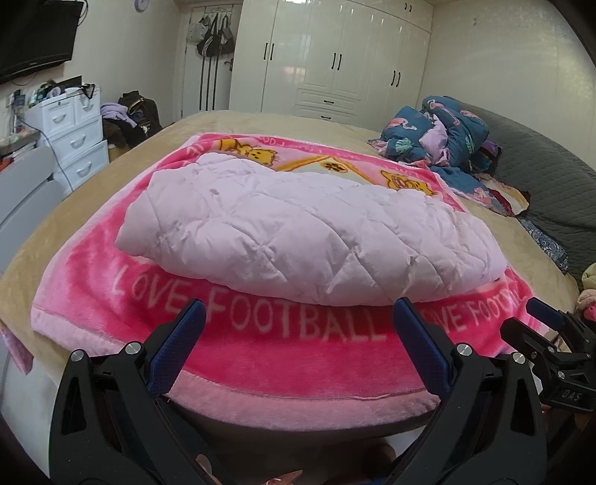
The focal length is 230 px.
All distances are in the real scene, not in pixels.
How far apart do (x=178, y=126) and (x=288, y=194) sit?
112.7 cm

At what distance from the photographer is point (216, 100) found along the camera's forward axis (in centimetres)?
277.4

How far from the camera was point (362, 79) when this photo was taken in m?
2.253

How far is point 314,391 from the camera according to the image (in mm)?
204

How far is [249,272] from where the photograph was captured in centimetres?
21.7

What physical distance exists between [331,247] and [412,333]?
154 millimetres

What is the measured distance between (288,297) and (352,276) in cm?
7.3

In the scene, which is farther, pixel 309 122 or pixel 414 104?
pixel 414 104

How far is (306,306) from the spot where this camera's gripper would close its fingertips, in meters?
0.164

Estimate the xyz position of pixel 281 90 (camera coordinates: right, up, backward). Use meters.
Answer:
(-0.197, 1.737, -2.313)

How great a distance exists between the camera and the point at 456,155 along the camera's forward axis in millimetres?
986

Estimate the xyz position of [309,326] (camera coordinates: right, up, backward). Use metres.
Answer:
(0.014, -0.107, -0.263)

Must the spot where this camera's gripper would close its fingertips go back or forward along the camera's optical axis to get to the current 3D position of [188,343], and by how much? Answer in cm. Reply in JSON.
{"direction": "back", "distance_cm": 4.2}

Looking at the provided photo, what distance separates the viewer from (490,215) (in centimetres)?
77.0

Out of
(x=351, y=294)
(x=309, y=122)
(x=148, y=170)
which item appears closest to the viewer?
(x=351, y=294)

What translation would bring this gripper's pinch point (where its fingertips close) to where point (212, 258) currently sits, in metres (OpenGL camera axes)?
(-0.080, 0.016, -0.073)

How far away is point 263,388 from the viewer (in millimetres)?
198

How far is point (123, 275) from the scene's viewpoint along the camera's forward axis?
0.249m

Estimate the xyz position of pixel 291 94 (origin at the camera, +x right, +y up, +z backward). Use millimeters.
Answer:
(-83, 1700, -2356)

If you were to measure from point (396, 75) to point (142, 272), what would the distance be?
323.7 centimetres

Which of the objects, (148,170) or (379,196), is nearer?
(379,196)

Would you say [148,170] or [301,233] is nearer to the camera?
[301,233]

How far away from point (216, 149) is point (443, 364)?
2.536 ft

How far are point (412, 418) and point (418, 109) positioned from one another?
3381 millimetres

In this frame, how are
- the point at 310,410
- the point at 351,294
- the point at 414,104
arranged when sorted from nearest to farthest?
the point at 310,410
the point at 351,294
the point at 414,104

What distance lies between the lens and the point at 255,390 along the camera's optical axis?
0.195 meters

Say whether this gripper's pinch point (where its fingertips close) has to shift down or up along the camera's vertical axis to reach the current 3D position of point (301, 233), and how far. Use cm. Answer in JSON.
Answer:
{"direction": "up", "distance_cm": 3.9}
